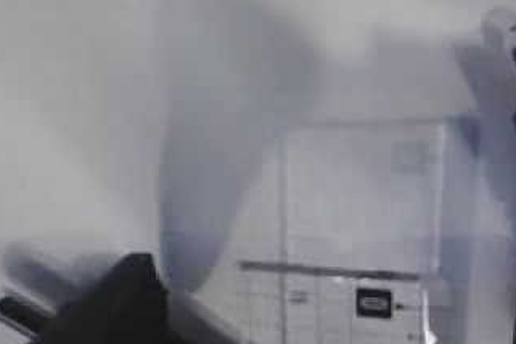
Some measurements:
The ruler at (364, 285) lies roughly 0.6 inches from the fingertips.
